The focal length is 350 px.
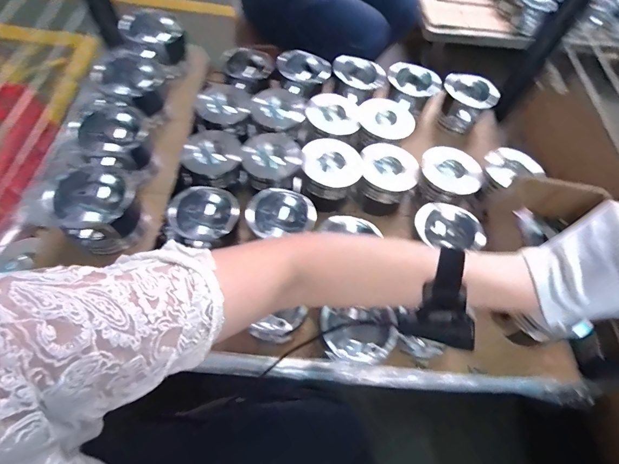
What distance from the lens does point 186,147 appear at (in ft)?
2.156

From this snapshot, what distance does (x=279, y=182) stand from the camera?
2.219ft

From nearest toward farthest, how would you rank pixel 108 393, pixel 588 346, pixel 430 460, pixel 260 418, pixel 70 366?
1. pixel 70 366
2. pixel 108 393
3. pixel 260 418
4. pixel 588 346
5. pixel 430 460

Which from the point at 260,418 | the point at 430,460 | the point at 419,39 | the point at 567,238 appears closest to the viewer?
the point at 567,238

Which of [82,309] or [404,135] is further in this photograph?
[404,135]

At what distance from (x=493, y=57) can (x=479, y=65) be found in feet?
0.192

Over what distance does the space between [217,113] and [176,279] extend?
0.614 metres

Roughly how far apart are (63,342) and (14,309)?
0.027 m

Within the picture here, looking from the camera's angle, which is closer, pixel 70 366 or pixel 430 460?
pixel 70 366

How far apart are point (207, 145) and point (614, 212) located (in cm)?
61.4

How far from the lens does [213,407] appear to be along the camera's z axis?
0.489 meters

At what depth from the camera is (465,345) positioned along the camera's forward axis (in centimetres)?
33.3

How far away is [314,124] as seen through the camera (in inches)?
29.19

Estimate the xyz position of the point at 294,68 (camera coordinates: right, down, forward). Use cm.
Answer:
(-3.7, -39.3, 84.0)

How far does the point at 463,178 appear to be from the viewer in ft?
2.249

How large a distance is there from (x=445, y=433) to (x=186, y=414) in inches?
23.51

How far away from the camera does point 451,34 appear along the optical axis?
1348mm

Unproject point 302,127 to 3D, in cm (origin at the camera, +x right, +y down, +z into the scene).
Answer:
(-1.4, -22.3, 74.6)

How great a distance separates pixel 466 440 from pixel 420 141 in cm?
71.5

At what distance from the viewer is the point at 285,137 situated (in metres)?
0.753

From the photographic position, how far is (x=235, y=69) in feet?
2.795

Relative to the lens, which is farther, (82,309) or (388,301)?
(388,301)

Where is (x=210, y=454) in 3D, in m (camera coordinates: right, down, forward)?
(-0.130, 0.292, 0.459)
